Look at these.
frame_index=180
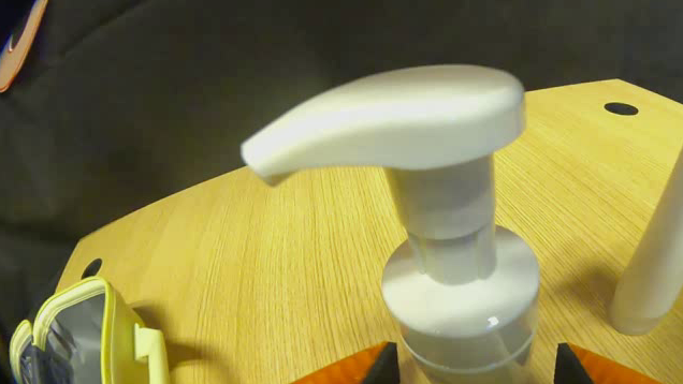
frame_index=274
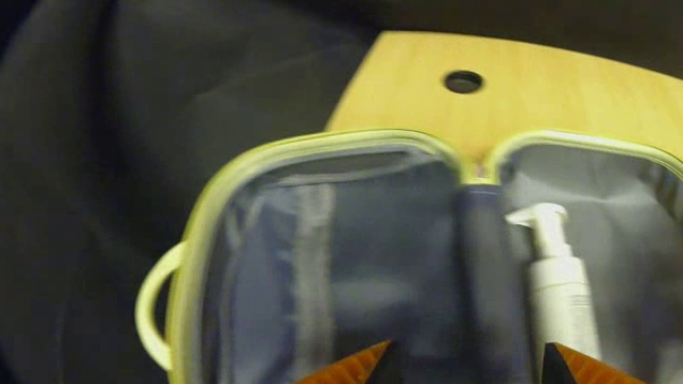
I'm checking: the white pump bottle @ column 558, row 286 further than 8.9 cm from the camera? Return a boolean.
true
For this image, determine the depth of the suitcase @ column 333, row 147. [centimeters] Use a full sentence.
The suitcase @ column 333, row 147 has a depth from the camera of 30.0 cm.
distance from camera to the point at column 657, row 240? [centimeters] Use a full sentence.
The z-distance from the camera to the point at column 657, row 240 is 20.6 cm.
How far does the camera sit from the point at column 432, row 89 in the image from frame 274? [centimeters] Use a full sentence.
In camera coordinates, the point at column 432, row 89 in the image from frame 274 has a depth of 43.2 cm.
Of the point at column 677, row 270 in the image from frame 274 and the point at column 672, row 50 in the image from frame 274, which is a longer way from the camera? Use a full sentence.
Comparing the point at column 672, row 50 in the image from frame 274 and the point at column 677, row 270 in the image from frame 274, the more distant object is the point at column 672, row 50 in the image from frame 274.
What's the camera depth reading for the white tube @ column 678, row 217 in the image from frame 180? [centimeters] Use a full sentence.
Judging by eye, the white tube @ column 678, row 217 in the image from frame 180 is 9.1 cm from the camera.
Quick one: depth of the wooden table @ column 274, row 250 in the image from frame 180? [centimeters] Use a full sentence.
The wooden table @ column 274, row 250 in the image from frame 180 lies at roughly 32.1 cm from the camera.
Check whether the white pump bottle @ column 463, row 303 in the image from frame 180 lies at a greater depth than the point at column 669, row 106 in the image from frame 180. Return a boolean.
false
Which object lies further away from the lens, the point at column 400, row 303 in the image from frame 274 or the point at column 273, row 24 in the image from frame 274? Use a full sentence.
In terms of distance to the camera, between the point at column 400, row 303 in the image from frame 274 and the point at column 273, row 24 in the image from frame 274 the larger belongs to the point at column 273, row 24 in the image from frame 274.
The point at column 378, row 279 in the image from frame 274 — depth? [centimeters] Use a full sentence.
The camera's distance to the point at column 378, row 279 in the image from frame 274 comes out to 24.9 cm.
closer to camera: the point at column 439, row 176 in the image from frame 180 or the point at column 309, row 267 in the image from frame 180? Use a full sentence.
In the comparison between the point at column 439, row 176 in the image from frame 180 and the point at column 309, row 267 in the image from frame 180, the closer to the camera is the point at column 439, row 176 in the image from frame 180.
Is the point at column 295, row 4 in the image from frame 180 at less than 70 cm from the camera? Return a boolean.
true
